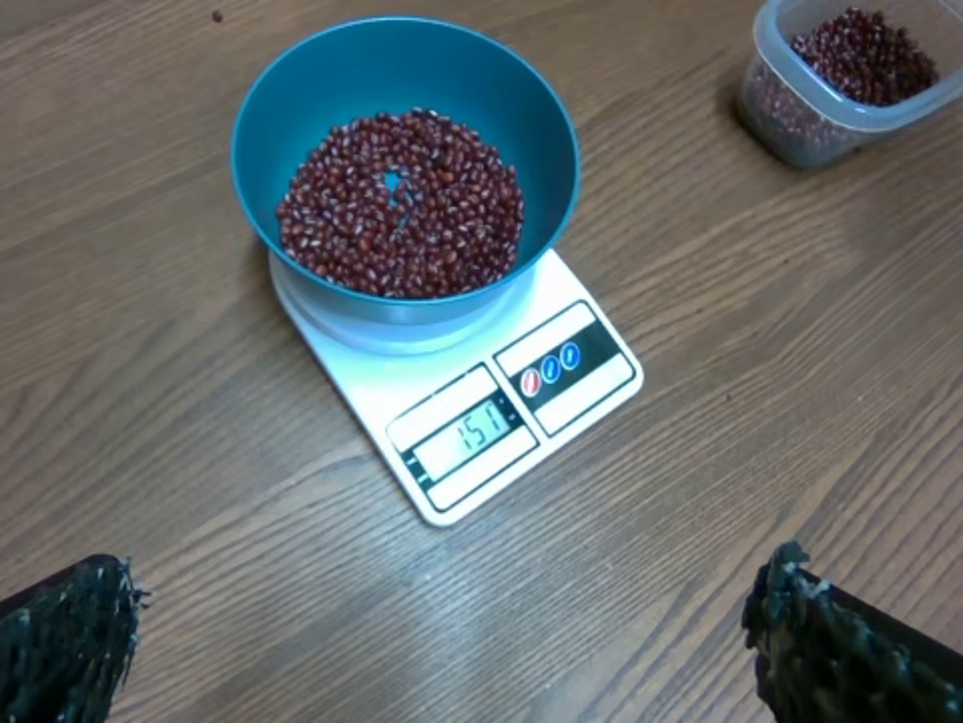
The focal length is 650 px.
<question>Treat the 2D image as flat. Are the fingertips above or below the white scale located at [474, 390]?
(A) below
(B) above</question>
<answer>(A)</answer>
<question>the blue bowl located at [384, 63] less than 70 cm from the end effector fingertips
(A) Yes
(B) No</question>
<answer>(A)</answer>
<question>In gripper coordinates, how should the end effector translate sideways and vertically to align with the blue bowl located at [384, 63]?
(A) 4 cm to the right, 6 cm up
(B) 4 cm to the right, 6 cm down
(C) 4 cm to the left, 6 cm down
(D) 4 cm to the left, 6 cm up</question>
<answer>(D)</answer>
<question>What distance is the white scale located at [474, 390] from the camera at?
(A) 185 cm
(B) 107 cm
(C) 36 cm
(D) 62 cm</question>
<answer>(C)</answer>
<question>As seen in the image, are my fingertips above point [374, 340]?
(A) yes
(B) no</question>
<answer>(B)</answer>
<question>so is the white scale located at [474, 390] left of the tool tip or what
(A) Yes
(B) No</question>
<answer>(B)</answer>
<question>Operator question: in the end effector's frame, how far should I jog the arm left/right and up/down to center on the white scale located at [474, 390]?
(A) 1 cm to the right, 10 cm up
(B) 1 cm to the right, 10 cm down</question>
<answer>(B)</answer>
